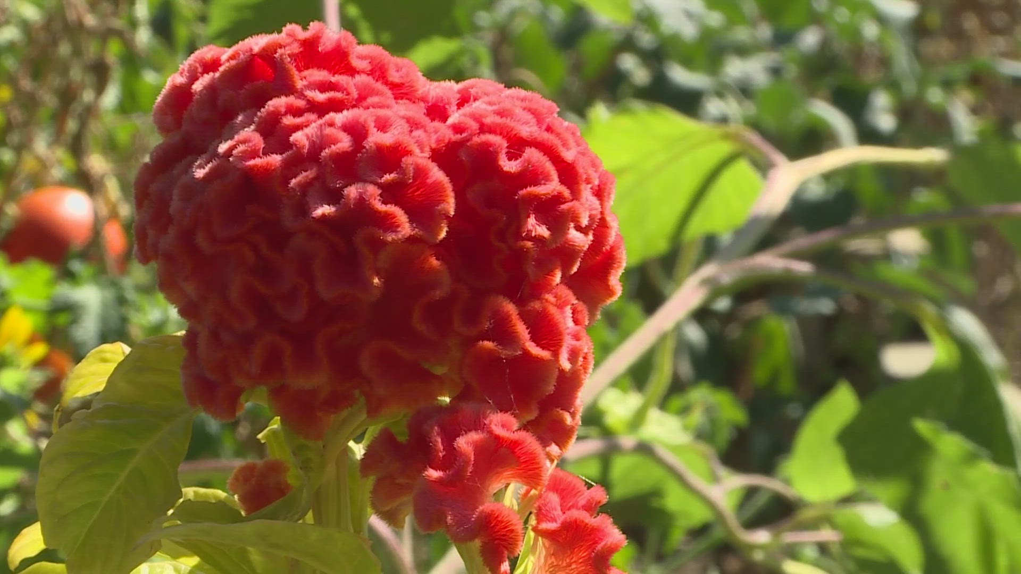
The physical width of the green leaf at (117, 462) comes out to 3.3 centimetres.
The range from the camera to the velvety red petal at (371, 236) is 43.1 centimetres.
Measured across, the velvety red petal at (371, 236) comes to 11.4 centimetres.
The camera depth at the green leaf at (117, 462) is 45.5 centimetres.
